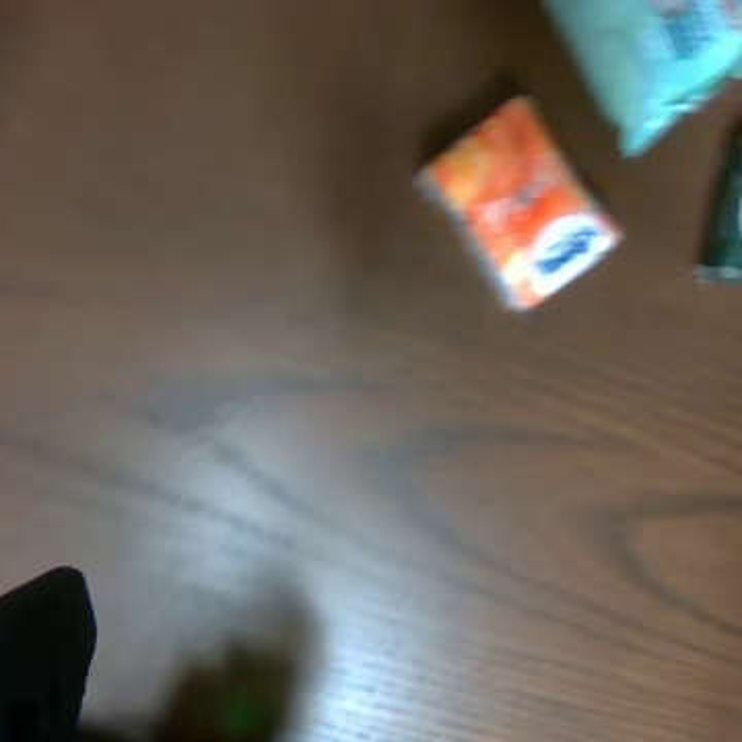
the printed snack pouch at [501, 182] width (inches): 2
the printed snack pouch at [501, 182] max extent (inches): 3
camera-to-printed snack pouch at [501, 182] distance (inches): 11
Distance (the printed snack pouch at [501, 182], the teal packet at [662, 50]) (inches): 3
